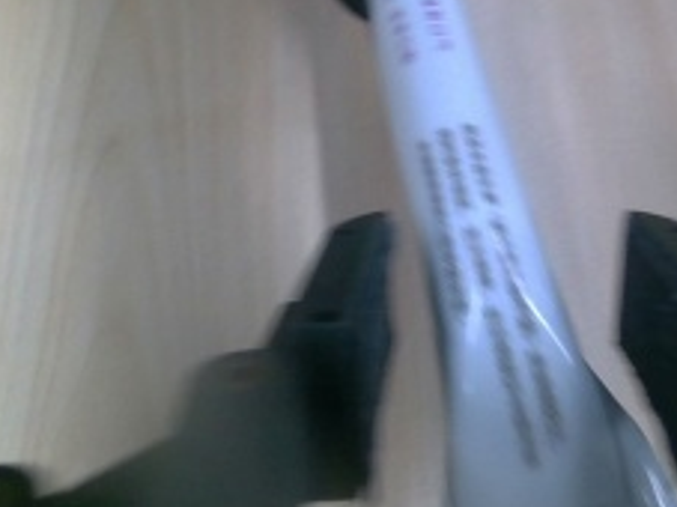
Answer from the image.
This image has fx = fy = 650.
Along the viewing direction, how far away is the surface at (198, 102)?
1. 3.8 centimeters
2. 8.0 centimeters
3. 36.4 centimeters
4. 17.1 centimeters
4. 17.1 centimeters
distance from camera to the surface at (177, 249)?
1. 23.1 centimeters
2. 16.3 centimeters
2. 16.3 centimeters
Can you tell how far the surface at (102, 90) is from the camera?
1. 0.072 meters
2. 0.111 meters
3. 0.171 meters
3. 0.171 meters
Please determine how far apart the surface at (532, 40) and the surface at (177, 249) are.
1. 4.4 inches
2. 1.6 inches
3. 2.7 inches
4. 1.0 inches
1. 4.4 inches
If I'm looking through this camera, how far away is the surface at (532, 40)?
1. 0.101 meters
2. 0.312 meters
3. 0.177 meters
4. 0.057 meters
3. 0.177 meters
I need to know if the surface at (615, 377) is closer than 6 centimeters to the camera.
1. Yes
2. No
2. No
